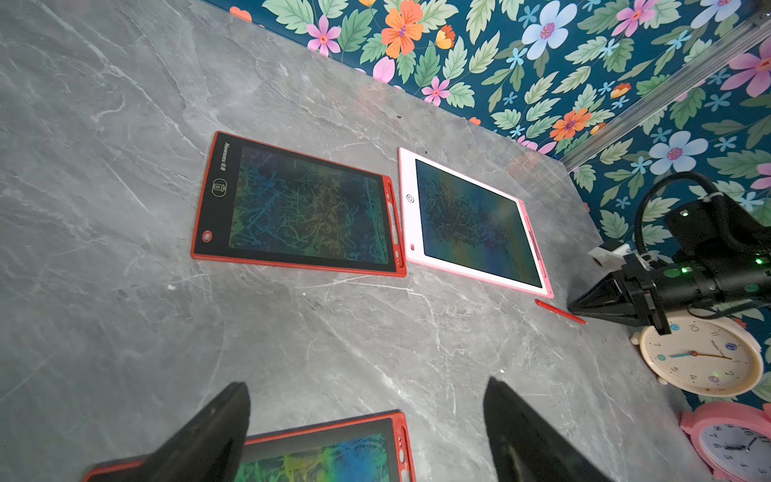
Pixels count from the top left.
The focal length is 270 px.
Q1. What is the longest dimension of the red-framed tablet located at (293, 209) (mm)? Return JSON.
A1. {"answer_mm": 222}

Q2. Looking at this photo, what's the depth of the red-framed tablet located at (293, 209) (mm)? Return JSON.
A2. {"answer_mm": 294}

